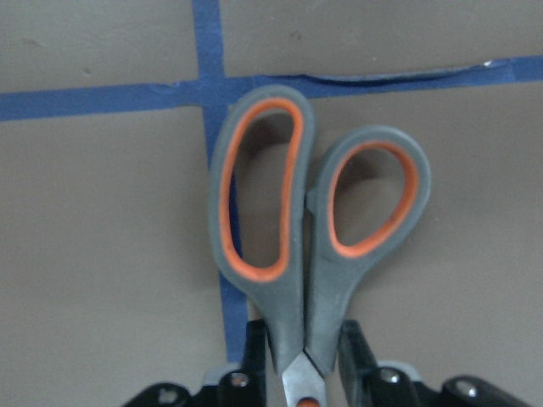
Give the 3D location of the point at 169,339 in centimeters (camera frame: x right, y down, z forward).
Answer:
(-4.0, 5.2, 15.1)

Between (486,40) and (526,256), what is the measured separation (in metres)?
0.087

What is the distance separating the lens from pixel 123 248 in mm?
146

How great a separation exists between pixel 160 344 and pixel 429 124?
133mm

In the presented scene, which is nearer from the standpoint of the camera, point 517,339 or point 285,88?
point 285,88

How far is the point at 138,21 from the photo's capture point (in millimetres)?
139

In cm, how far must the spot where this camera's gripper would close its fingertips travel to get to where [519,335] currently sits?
9.0

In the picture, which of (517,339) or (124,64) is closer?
(124,64)

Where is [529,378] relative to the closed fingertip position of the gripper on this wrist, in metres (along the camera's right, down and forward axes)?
(0.095, 0.015, 0.003)

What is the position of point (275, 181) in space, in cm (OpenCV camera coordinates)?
(0.1, -0.9, 14.8)

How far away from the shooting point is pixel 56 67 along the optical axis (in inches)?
5.46

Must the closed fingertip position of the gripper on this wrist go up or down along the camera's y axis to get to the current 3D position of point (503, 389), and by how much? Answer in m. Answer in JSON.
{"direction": "down", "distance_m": 0.019}

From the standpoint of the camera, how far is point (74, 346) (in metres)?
0.148

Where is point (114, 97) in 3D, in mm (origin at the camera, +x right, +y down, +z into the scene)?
(-57, -39, 141)

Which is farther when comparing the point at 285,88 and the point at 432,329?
the point at 432,329

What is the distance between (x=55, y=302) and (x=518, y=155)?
0.611 ft

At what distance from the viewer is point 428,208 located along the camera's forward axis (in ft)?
0.503

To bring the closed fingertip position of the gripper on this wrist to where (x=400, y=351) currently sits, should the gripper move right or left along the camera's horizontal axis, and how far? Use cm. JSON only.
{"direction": "right", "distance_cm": 3.9}

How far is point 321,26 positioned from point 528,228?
11.4 cm

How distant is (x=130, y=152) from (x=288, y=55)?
0.068 m

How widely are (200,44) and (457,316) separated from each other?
145 mm

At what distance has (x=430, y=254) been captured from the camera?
0.155 meters

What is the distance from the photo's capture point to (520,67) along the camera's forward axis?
0.151m

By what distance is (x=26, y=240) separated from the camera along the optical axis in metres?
0.143

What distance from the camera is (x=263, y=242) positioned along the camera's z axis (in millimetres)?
150
